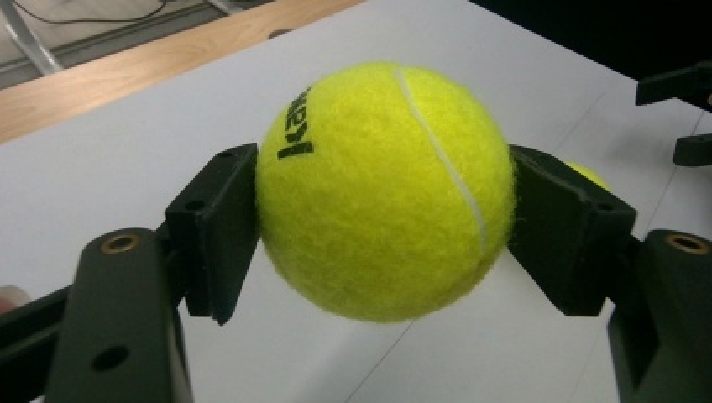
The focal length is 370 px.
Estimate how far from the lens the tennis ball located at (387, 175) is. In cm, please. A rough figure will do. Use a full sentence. The range from the camera to the tennis ball located at (387, 175) is 8 cm.
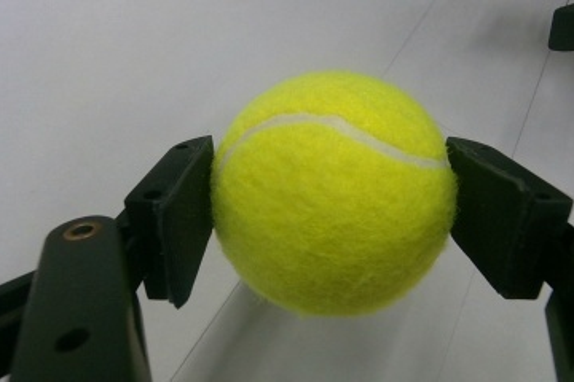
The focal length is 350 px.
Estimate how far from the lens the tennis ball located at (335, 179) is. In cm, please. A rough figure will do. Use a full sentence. The range from the camera to the tennis ball located at (335, 179) is 8 cm.
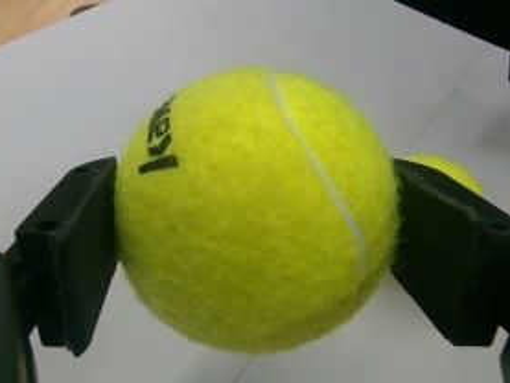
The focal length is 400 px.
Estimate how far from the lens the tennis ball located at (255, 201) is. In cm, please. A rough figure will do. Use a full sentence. The range from the camera to the tennis ball located at (255, 201) is 8 cm.
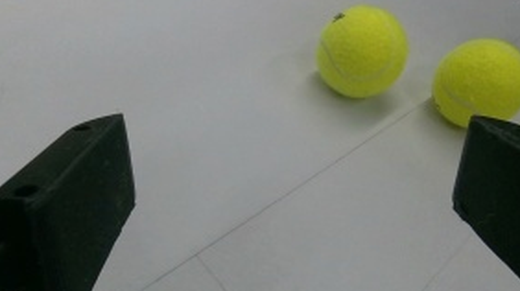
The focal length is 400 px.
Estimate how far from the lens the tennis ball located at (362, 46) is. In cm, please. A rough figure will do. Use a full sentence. The range from the camera to the tennis ball located at (362, 46) is 27 cm.
